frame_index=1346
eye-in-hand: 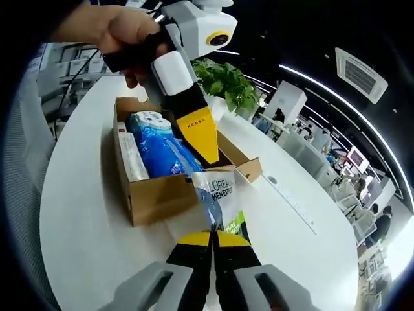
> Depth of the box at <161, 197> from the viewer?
14.3 centimeters
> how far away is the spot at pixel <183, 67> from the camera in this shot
7.4 centimeters
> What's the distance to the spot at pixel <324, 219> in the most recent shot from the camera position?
39.5 centimeters
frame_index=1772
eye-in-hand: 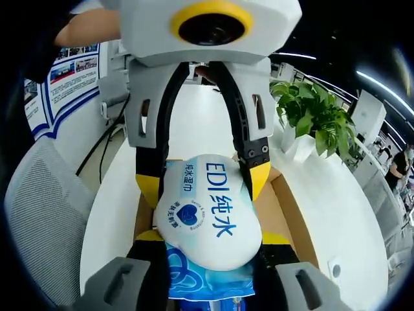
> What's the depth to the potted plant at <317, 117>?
32.2 centimeters
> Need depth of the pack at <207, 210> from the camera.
9.0 centimeters
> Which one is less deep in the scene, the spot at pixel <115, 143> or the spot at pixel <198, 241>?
the spot at pixel <198, 241>
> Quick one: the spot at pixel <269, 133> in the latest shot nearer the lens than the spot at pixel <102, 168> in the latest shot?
yes
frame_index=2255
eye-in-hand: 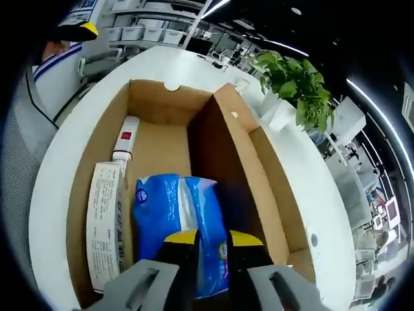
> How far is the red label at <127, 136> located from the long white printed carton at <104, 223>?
13.3 centimeters
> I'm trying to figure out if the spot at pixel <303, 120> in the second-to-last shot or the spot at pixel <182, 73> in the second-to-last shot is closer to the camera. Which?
the spot at pixel <182, 73> in the second-to-last shot
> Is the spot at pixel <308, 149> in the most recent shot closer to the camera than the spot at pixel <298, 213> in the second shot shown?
no
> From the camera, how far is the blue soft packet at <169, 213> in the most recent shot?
11.0 centimeters
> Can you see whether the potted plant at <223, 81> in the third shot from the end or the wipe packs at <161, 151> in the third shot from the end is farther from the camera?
the potted plant
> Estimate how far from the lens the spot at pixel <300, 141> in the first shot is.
92.4 centimeters
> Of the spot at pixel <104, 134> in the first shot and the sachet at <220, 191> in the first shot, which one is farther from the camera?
the spot at pixel <104, 134> in the first shot
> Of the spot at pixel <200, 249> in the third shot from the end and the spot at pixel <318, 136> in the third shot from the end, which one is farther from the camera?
the spot at pixel <318, 136> in the third shot from the end
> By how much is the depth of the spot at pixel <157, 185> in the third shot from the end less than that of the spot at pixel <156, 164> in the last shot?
7.0 centimeters
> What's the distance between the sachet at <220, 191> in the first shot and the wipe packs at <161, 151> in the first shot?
13.1 centimeters
